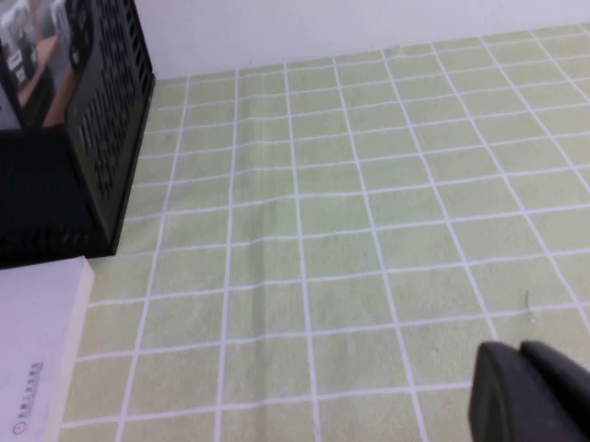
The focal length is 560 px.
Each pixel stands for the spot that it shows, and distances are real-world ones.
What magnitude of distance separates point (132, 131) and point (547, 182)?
30.3 cm

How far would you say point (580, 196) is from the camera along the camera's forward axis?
0.358 metres

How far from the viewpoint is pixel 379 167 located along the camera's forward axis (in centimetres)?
39.8

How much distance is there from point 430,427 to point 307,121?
27.3 centimetres

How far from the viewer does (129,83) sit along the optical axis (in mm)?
452

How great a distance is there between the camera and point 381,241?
341 millimetres

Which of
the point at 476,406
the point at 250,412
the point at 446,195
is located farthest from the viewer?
the point at 446,195

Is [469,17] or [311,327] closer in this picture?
[311,327]

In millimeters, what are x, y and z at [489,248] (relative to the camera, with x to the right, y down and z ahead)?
(119, 12, 331)

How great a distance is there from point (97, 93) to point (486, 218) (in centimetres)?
26.2

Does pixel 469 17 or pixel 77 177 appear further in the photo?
pixel 469 17

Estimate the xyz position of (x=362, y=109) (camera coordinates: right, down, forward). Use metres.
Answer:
(0.062, -0.098, 0.460)

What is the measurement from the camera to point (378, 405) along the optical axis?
262 millimetres

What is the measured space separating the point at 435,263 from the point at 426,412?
0.095 metres

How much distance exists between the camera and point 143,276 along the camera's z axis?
1.101 ft

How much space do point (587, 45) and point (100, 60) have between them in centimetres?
41.8

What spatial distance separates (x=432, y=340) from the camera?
28.6 centimetres

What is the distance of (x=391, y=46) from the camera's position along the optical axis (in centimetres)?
54.3

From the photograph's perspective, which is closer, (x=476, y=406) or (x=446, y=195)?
(x=476, y=406)

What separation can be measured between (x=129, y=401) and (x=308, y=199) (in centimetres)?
17.3

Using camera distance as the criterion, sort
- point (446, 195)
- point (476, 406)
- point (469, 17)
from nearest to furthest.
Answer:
point (476, 406)
point (446, 195)
point (469, 17)

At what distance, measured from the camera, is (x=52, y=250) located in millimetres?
347

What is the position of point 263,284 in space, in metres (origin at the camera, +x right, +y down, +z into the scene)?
(-0.014, 0.034, 0.323)
